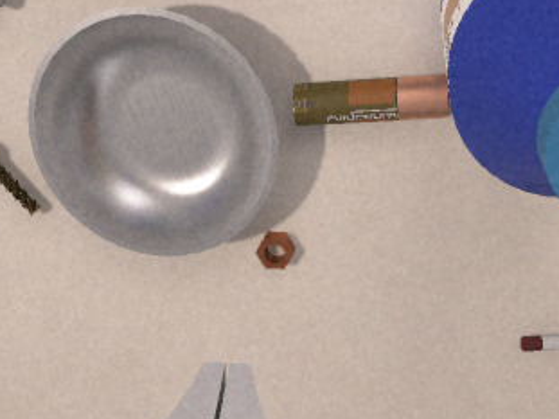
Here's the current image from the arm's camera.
[INFO] the battery at (371, 99) depth estimate (centimeters): 32.3
[INFO] more distant of the nut at (275, 259) / the spot at pixel (513, 20): nut at (275, 259)
[INFO] distance from camera to the bowl at (153, 132) (centimeters): 36.1
[INFO] 3D distance between the nut at (275, 259) and the battery at (371, 99) (centimeters): 9.6
